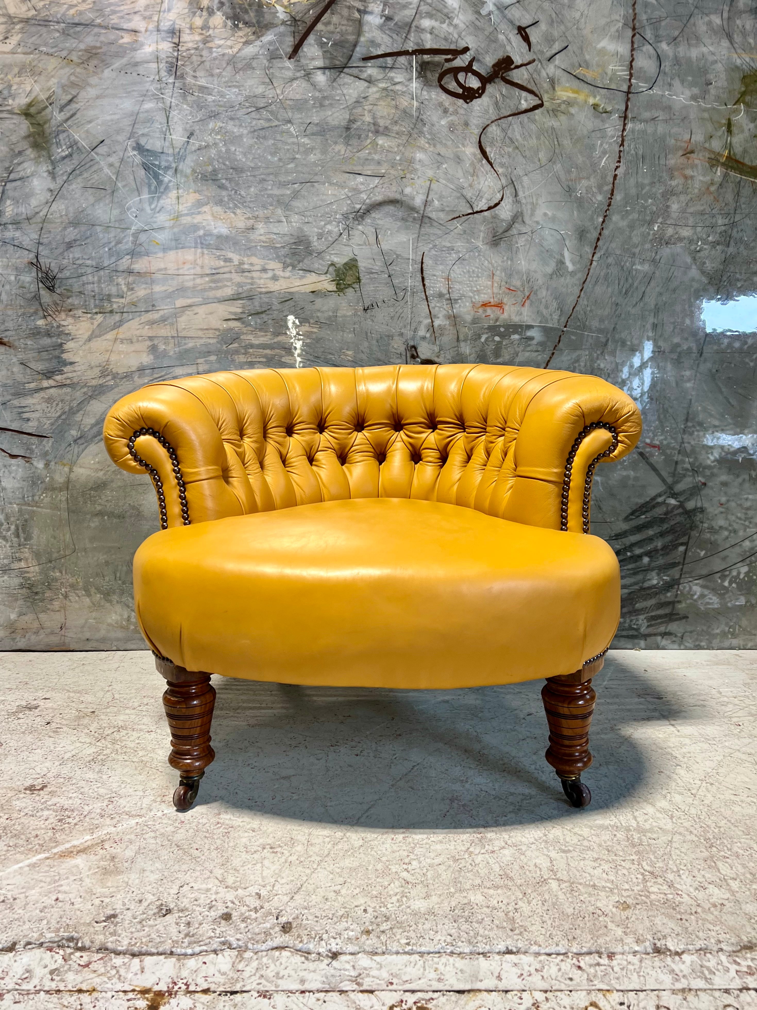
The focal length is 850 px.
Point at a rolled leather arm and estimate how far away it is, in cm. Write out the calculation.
Position in the image: (567, 448)
Edges: (529, 523), (604, 380)
Span in pixels = sqrt((604 - 529)^2 + (523 - 380)^2) = 161 px
Real span: about 22.3 cm
Distance = focal length * real span / span in pixels = 850 * 22.3 / 161 = 117.7 cm
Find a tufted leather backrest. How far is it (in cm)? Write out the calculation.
Position in the image: (371, 433)
Edges: (105, 437), (638, 425)
Span in pixels = sqrt((638 - 105)^2 + (437 - 425)^2) = 533 px
Real span: about 86.1 cm
Distance = focal length * real span / span in pixels = 850 * 86.1 / 533 = 137.3 cm
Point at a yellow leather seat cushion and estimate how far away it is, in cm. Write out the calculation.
Position in the image: (377, 595)
Edges: (134, 591), (619, 599)
Span in pixels = sqrt((619 - 134)^2 + (599 - 591)^2) = 485 px
Real span: about 58.9 cm
Distance = focal length * real span / span in pixels = 850 * 58.9 / 485 = 103.2 cm
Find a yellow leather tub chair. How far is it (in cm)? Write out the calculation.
Position in the image: (375, 534)
Edges: (152, 534), (609, 546)
Span in pixels = sqrt((609 - 152)^2 + (546 - 534)^2) = 457 px
Real span: about 60.5 cm
Distance = focal length * real span / span in pixels = 850 * 60.5 / 457 = 112.5 cm
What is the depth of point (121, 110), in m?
1.58
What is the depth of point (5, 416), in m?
1.65
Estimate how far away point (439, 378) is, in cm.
142.5
